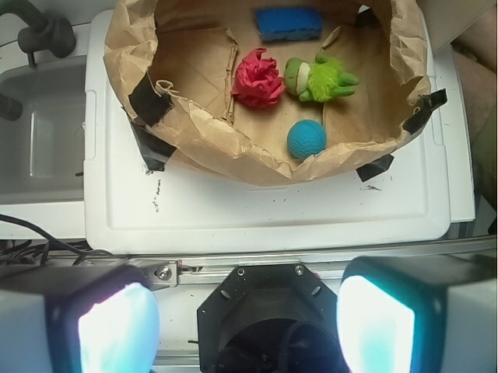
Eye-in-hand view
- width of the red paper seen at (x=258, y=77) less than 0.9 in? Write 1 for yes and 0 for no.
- 0
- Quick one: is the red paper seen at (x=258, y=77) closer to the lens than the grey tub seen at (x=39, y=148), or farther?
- Closer
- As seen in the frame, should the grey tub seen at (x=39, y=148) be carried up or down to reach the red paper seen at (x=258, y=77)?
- Up
